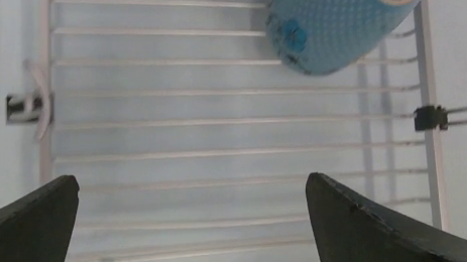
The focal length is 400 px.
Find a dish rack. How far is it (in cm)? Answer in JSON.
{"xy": [191, 139], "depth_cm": 34.6}
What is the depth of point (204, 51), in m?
0.353
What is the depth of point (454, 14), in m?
0.400
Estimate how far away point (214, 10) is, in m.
0.357
